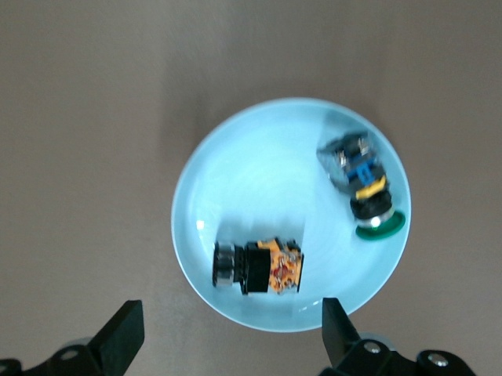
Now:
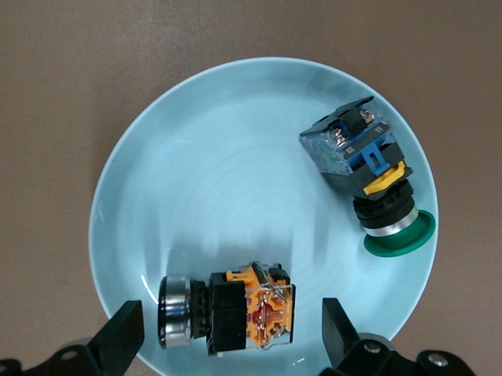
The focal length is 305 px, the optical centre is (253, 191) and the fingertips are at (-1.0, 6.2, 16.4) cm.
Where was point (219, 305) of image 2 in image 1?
[252, 263]
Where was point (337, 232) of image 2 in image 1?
[337, 221]
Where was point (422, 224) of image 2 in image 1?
[396, 220]
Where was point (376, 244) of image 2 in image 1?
[364, 231]
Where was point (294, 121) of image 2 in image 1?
[313, 140]
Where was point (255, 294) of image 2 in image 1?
[276, 257]
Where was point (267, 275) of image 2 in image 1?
[285, 246]
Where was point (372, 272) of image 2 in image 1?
[360, 252]
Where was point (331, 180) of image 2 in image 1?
[336, 184]
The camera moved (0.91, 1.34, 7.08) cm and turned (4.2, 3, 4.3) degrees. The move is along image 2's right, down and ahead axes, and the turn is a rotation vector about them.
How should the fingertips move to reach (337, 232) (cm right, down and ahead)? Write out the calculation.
Match in image 1: (337, 221)
Lens distortion: small
Corrected for the turn = (337, 221) rotated by (-4.2, -3, -4.3) degrees = (324, 237)
Shift in x = 324 - 337 = -13 px
Pixels from centre = 324 - 253 = 71 px
Depth = (focal length * move right - pixels from centre * move ahead) / shift = (305 * 0.91 - 71 * 7.08) / (-13) = (277.55 - 502.68) / (-13) = -225.13 / (-13) = 17.3 cm
Right of the camera = (x - centre x) * depth / focal length = (337 - 253) * 17.3 / 305 = 4.8 cm
Down from the camera = (y - centre y) * depth / focal length = (232 - 191) * 17.3 / 305 = 2.3 cm
Offset = (right, down, depth) - fingertips = (4.8, 2.3, 17.3) - (-1.0, 6.2, 16.4) = (5.8, -3.9, 0.9) cm
Between the fingers? no
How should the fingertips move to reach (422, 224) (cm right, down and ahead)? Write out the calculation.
Match in image 1: (396, 220)
Lens distortion: small
Corrected for the turn = (396, 220) rotated by (-4.2, -3, -4.3) degrees = (381, 232)
Shift in x = 381 - 422 = -41 px
Pixels from centre = 381 - 253 = 128 px
Depth = (focal length * move right - pixels from centre * move ahead) / shift = (305 * 0.91 - 128 * 7.08) / (-41) = (277.55 - 906.24) / (-41) = -628.69 / (-41) = 15.3 cm
Right of the camera = (x - centre x) * depth / focal length = (422 - 253) * 15.3 / 305 = 8.5 cm
Down from the camera = (y - centre y) * depth / focal length = (224 - 191) * 15.3 / 305 = 1.7 cm
Offset = (right, down, depth) - fingertips = (8.5, 1.7, 15.3) - (-1.0, 6.2, 16.4) = (9.5, -4.5, -1.1) cm
Between the fingers? no
